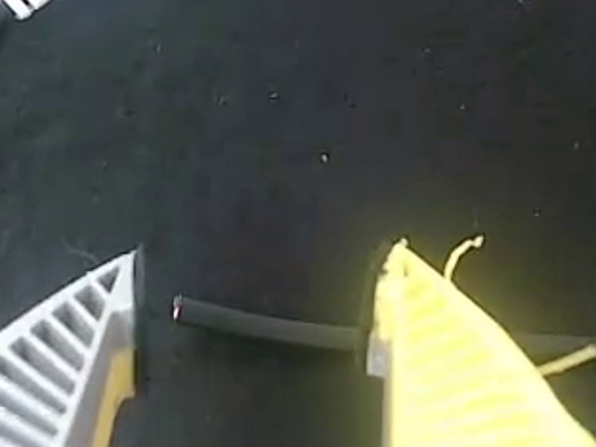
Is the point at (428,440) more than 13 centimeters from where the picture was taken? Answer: no
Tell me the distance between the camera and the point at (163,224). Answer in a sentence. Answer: The distance from the camera to the point at (163,224) is 18 centimeters.
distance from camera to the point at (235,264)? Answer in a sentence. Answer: The camera is separated from the point at (235,264) by 18 centimeters.
